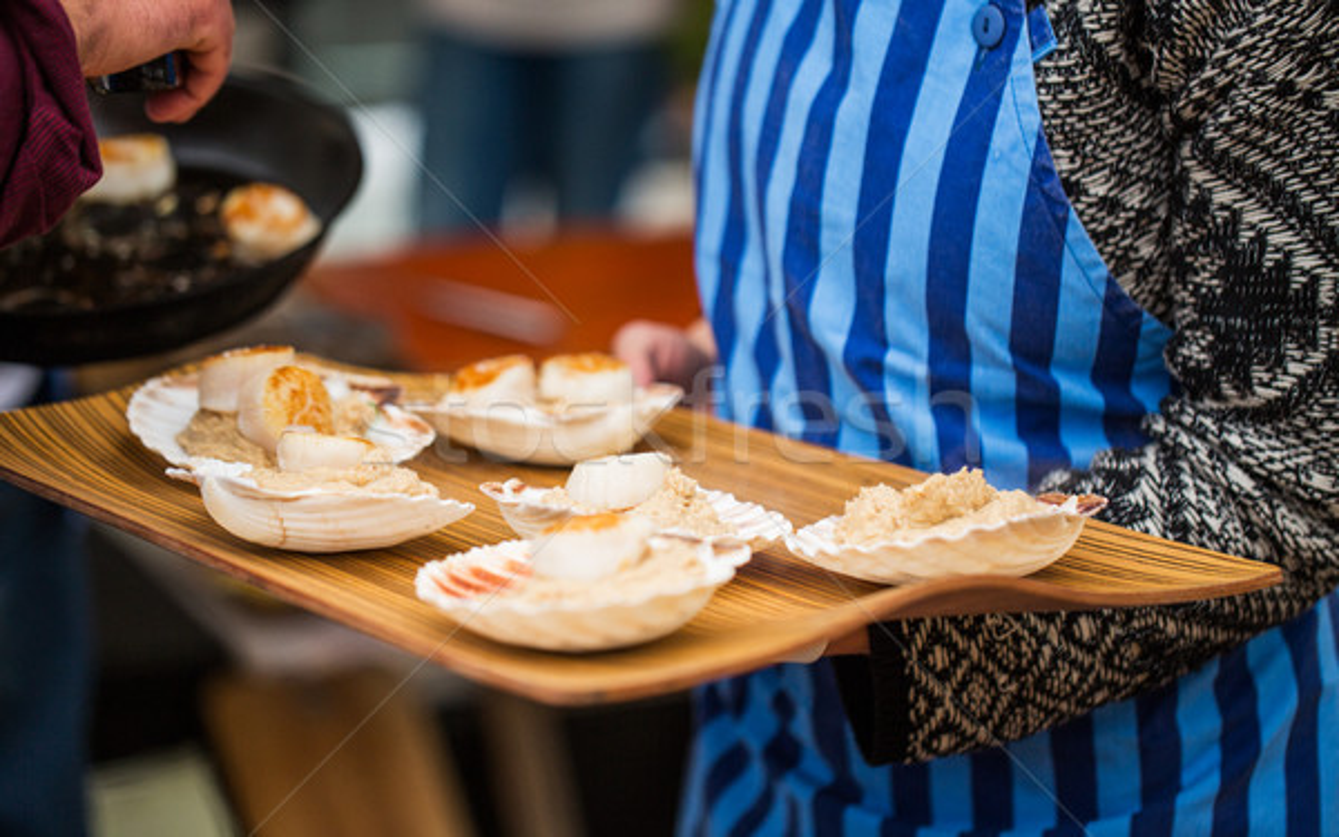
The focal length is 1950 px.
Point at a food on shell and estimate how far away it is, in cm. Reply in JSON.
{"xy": [581, 603], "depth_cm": 68.9}
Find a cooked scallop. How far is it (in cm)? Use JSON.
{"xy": [590, 547], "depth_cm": 72.6}
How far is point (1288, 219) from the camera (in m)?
0.793
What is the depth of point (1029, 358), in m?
0.864
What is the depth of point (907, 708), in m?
0.815
